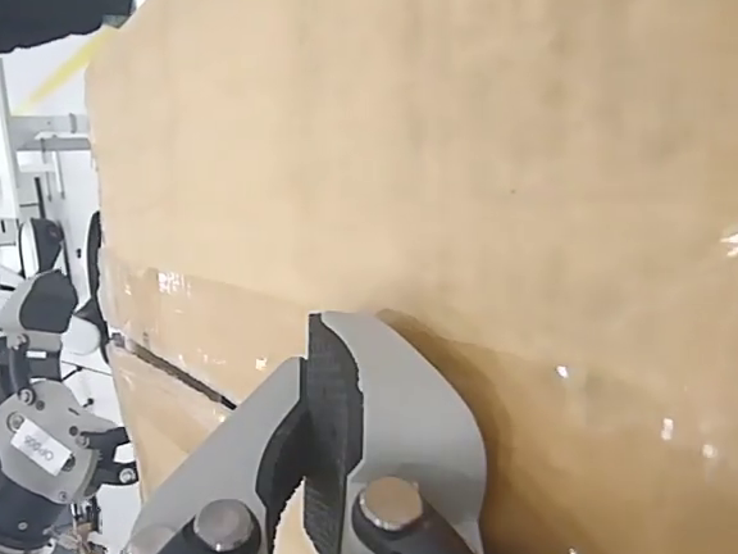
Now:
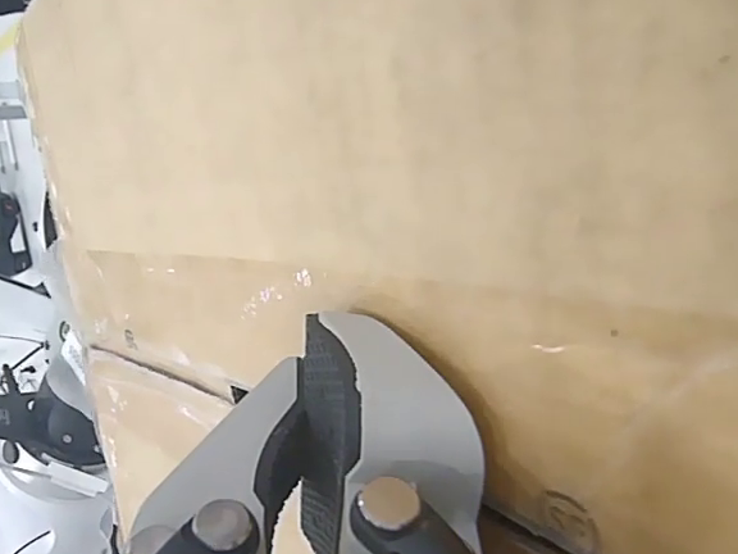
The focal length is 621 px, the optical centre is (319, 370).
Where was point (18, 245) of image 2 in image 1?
[61, 270]
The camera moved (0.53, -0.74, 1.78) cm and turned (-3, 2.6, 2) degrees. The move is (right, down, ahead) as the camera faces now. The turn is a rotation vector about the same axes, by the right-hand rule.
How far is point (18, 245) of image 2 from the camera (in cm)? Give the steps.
In image 1: (61, 270)
Lens distortion: small
Without the rotation = (61, 270) rotated by (3, -2.6, -2) degrees = (21, 244)
Parallax in x = 21 - 18 = 3 px, too small to triangulate
Estimated depth ≈ 391.3 cm
